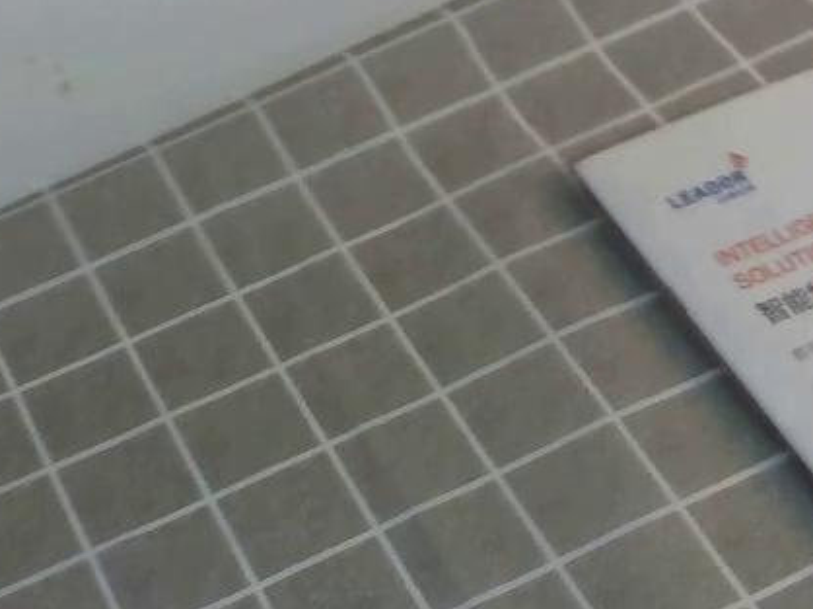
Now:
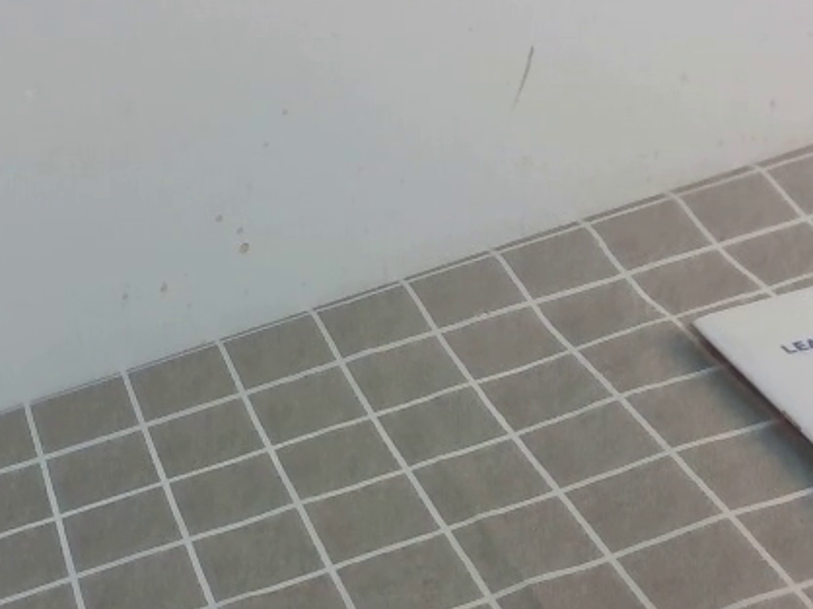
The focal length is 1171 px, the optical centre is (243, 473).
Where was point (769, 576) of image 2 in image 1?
[653, 492]
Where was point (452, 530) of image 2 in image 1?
[334, 445]
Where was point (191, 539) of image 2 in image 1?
[55, 467]
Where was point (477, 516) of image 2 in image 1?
[358, 427]
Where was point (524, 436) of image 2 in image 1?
[401, 319]
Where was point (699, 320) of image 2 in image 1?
[579, 162]
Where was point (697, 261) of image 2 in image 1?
[573, 68]
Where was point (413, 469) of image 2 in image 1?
[286, 367]
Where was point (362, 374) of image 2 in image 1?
[219, 237]
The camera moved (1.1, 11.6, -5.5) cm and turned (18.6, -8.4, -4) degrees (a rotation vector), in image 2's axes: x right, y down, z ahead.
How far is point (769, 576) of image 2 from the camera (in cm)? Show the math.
In image 1: (653, 492)
Lens distortion: small
With the camera's turn undone = (653, 492) rotated by (-18.6, 8.4, 4) degrees = (878, 945)
Shift in y = 945 - 576 = 369 px
Pixels from centre = 945 - 473 = 472 px
Depth = (focal length * move down - pixels from centre * move ahead) / shift = (1171 * 11.6 - 472 * (-5.5)) / 369 = (13583.6 - (-2596)) / 369 = 16179.6 / 369 = 43.8 cm
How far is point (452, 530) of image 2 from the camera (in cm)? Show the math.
In image 1: (334, 445)
Lens distortion: small
With the camera's turn undone = (334, 445) rotated by (-18.6, 8.4, 4) degrees = (508, 854)
Shift in y = 854 - 530 = 324 px
Pixels from centre = 854 - 473 = 381 px
Depth = (focal length * move down - pixels from centre * move ahead) / shift = (1171 * 11.6 - 381 * (-5.5)) / 324 = (13583.6 - (-2095.5)) / 324 = 15679.1 / 324 = 48.4 cm
